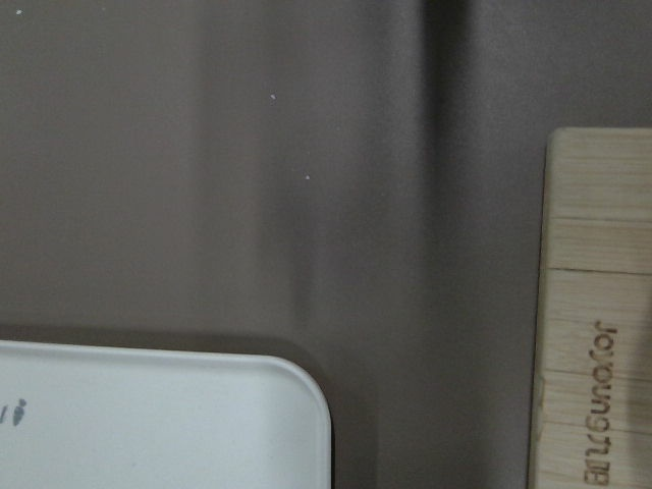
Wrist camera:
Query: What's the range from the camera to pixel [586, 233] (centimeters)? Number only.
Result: 20.6
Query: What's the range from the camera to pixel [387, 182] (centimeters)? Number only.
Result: 24.3
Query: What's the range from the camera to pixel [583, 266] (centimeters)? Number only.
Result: 20.6
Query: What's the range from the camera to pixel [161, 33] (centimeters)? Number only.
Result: 27.7
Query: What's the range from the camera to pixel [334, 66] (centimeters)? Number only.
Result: 25.2
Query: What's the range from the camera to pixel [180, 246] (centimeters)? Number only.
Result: 26.9
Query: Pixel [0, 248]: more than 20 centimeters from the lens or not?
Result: yes
